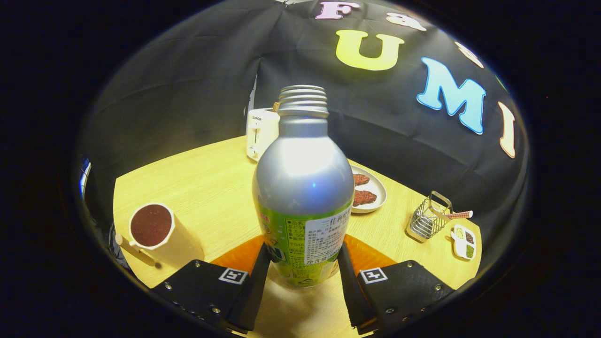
Prompt: How far from the camera would you say the orange coaster near (237, 257) is?
Response: 93 mm or so.

Prompt: i need the depth for the wooden table near (211, 188)
Response: 346 mm or so.

Prompt: If you stretched a string from the silver bottle near (303, 178) straight to the plate near (378, 190), how long would it be?
Response: Best guess: 365 mm.

Prompt: How far into the scene is the white toaster near (260, 131), counting from the camera?
Response: Its depth is about 402 mm.

Prompt: From the camera, how far is the silver bottle near (303, 178)?
Response: I'd say 72 mm.

